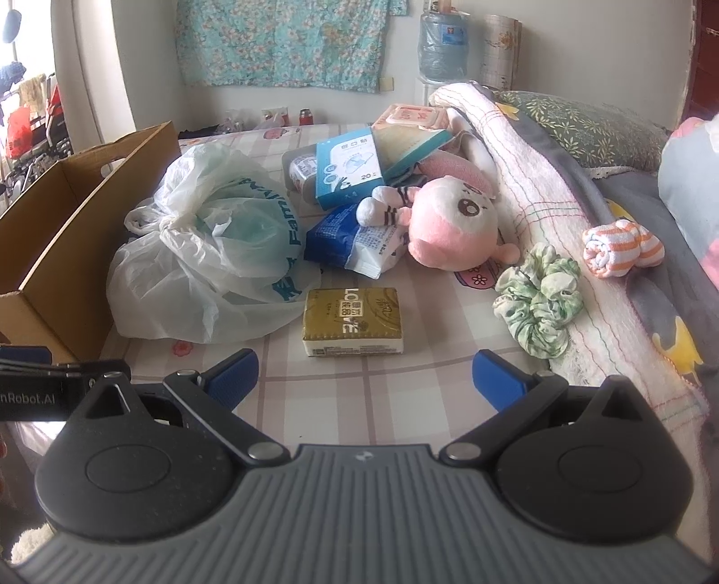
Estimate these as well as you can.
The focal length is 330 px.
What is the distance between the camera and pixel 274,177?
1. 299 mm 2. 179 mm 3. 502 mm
3.
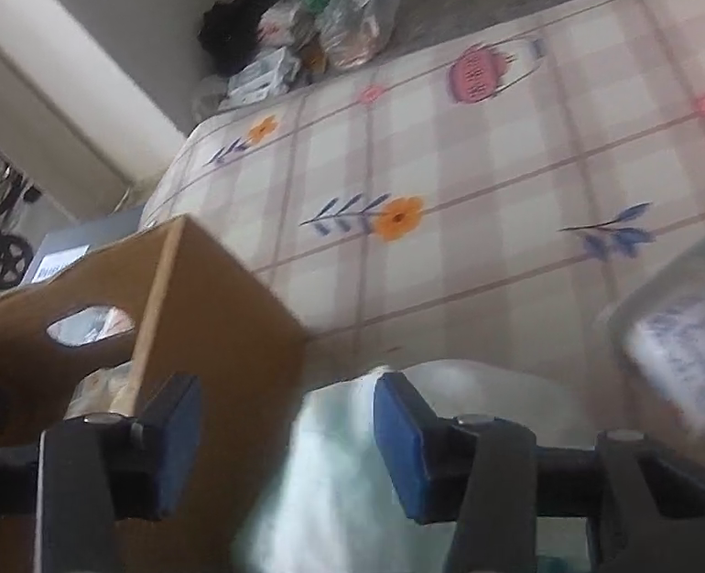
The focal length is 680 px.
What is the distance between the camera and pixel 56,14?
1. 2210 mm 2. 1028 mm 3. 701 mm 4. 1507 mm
4.
